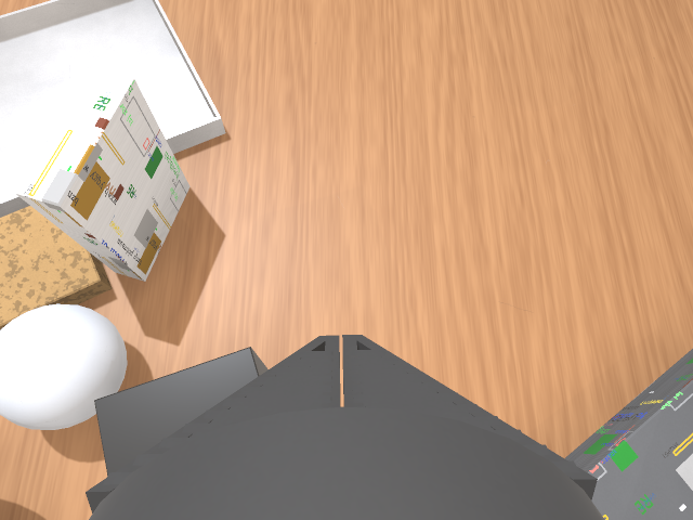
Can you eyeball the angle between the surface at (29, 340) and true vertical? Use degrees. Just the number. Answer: 78
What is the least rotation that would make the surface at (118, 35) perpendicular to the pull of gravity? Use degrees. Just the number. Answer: 0
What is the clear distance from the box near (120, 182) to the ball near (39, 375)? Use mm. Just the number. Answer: 26
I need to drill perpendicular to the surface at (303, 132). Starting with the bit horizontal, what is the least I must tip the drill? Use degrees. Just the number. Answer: 90
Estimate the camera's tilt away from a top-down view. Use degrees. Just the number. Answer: 21
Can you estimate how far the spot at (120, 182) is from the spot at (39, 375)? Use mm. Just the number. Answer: 87
